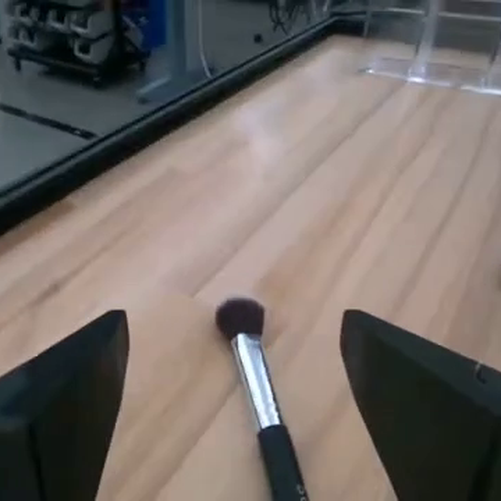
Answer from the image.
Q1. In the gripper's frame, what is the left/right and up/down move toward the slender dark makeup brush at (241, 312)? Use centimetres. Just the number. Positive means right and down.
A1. 1.1, 4.4

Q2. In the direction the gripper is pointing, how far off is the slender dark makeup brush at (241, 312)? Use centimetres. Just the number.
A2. 9.7

